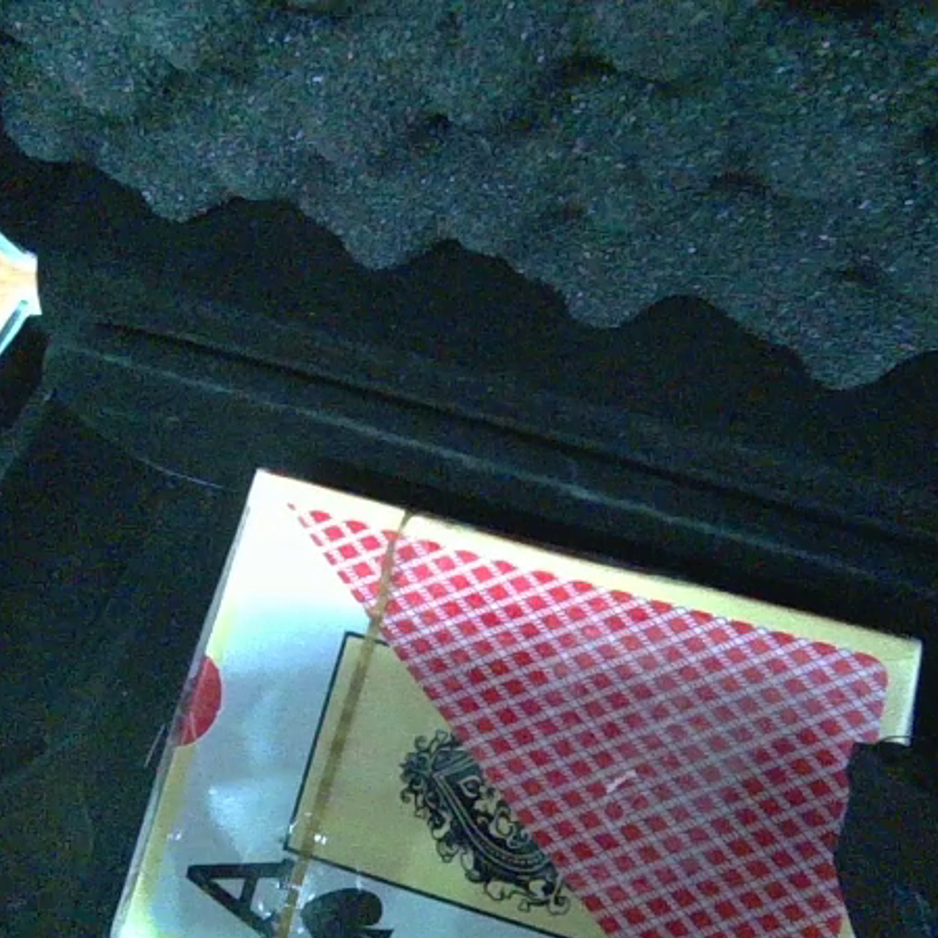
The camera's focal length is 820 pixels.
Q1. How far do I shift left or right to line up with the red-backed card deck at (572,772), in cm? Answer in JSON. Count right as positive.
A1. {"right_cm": 1.4}

